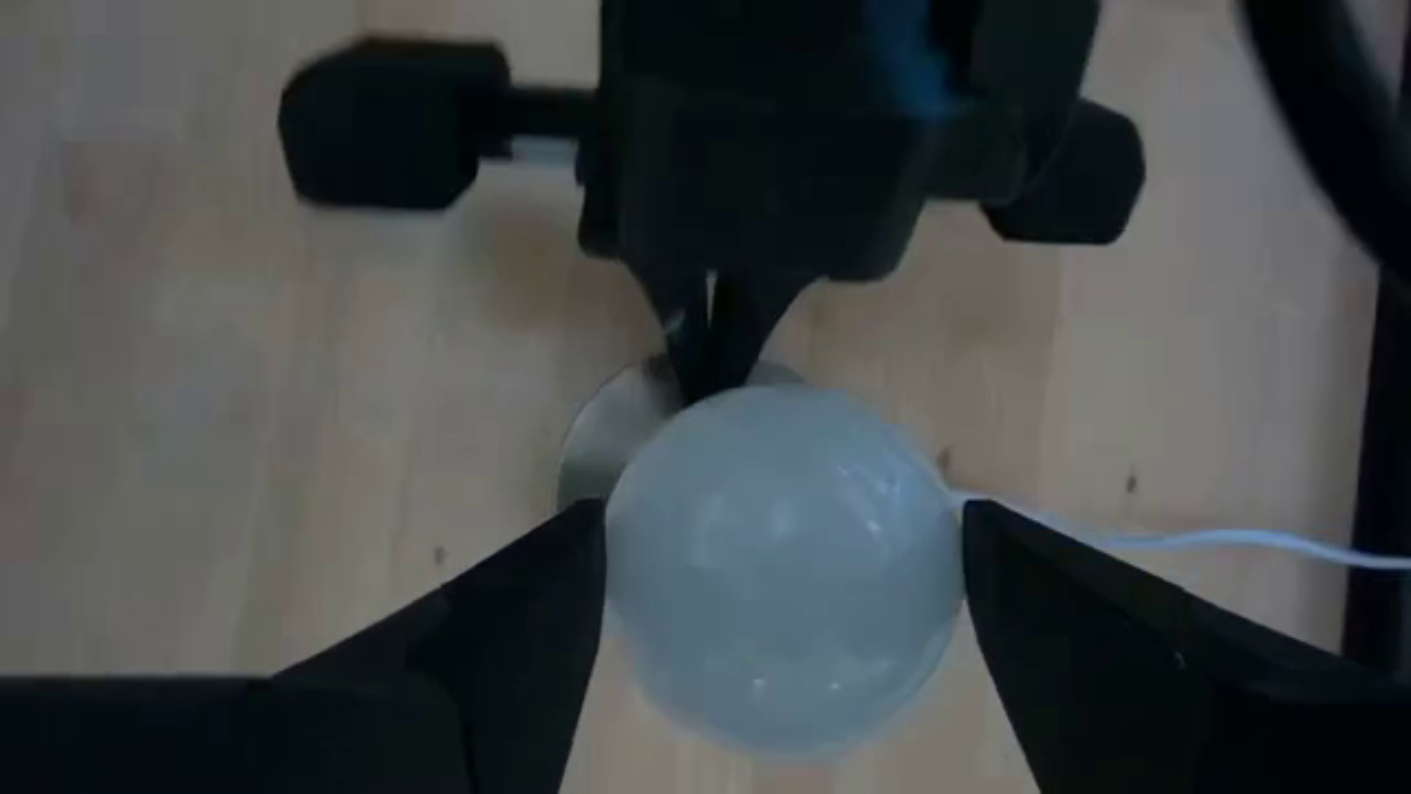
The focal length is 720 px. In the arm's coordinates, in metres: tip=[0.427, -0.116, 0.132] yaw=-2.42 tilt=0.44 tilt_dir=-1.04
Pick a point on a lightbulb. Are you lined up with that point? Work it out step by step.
Lightbulb: at (785, 587)
Spot straight below the gripper: (778, 521)
Error right in the picture: about 0.001 m
Error up in the picture: about -0.008 m
Picture right, in the arm's axes = (cos(yaw), sin(yaw)) = (cos(-2.42), sin(-2.42)) = (-0.751, -0.661)
Picture up, in the arm's axes = (-sin(yaw), cos(yaw)) = (0.661, -0.751)
Move = error right * picture right + error up * picture up = 0.001 * (-0.751, -0.661) + (-0.008) * (0.661, -0.751) = (-0.006, 0.005) m
New position = tip + move = (0.427, -0.116) + (-0.006, 0.005) = (0.421, -0.111) m
Length of the move = sqrt((-0.006)^2 + 0.005^2) = 0.008 m
Lined up (within 0.02 m)? 0.008 < 0.02, so yes
